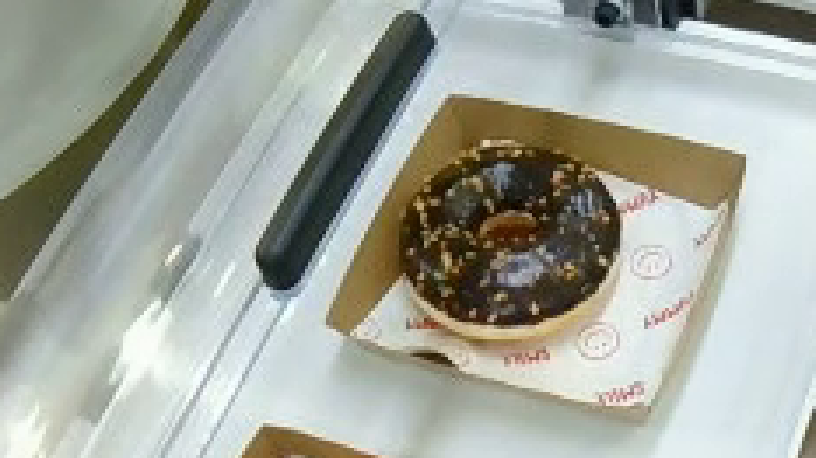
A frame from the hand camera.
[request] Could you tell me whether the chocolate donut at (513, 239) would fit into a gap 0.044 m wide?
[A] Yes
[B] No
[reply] [B] No
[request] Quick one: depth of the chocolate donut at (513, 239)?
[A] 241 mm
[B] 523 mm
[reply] [B] 523 mm
